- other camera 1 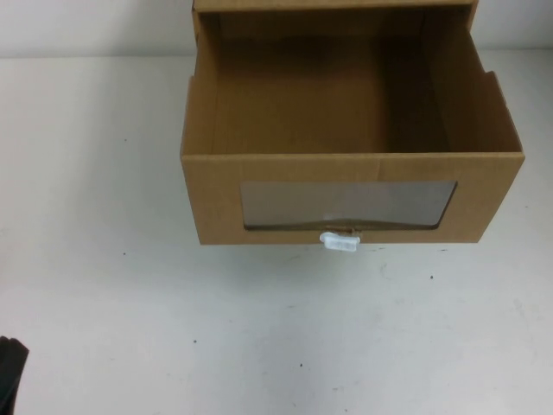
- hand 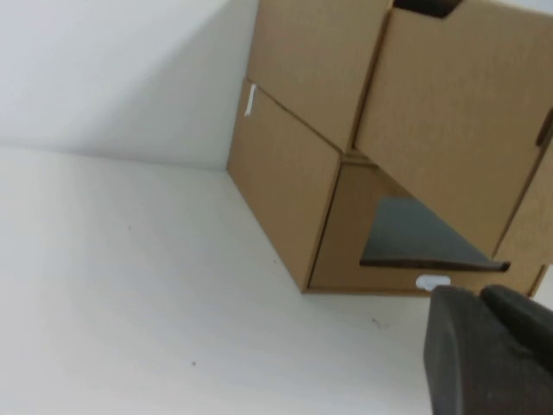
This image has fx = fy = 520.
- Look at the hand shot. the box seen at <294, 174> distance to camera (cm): 52.7
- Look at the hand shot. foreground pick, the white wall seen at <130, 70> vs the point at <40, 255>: point at <40, 255>
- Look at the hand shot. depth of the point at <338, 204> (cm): 46.1
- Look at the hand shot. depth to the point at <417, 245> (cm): 51.3
